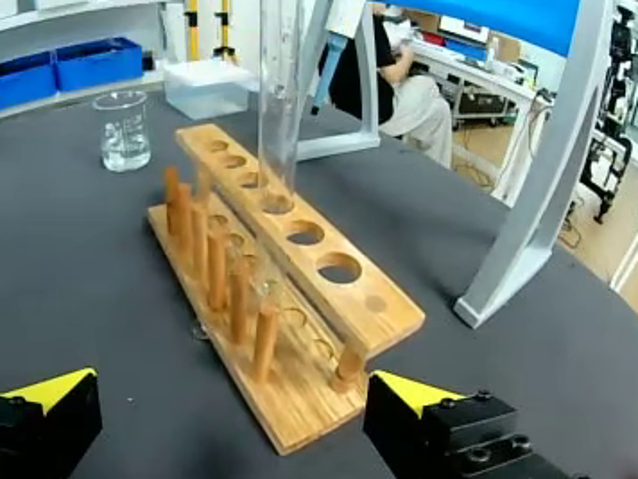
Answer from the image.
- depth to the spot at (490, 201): 44.6 cm
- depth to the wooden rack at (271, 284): 25.9 cm
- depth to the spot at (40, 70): 118.1 cm
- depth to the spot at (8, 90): 113.3 cm
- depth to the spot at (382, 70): 149.0 cm
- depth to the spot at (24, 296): 22.7 cm
